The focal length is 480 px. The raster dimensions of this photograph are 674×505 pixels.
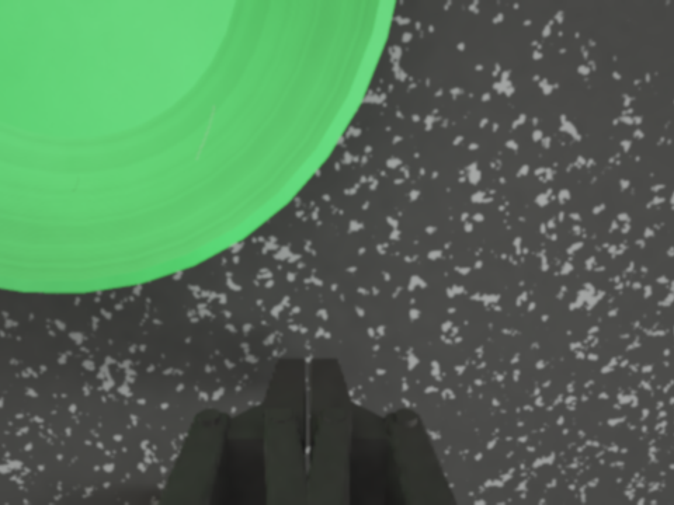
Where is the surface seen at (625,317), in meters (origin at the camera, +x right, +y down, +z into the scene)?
(0.088, 0.020, 0.153)

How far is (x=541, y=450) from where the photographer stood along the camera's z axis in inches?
6.58

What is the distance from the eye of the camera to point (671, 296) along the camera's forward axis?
0.152 metres

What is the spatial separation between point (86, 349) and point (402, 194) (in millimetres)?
103

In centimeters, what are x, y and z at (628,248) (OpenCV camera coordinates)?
(8.4, -0.1, 14.5)

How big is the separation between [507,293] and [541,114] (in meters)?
0.051

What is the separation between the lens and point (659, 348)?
157 mm

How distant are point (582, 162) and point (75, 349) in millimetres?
154

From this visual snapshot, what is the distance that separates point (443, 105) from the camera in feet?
0.417

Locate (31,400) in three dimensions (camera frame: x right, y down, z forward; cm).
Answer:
(-9.4, 4.6, 14.5)

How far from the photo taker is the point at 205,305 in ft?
0.457

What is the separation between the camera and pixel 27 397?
0.473 feet

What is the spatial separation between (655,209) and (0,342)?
193mm

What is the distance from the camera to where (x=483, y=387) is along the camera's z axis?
0.157 metres

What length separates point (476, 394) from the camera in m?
0.157

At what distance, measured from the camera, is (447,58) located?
0.123 metres
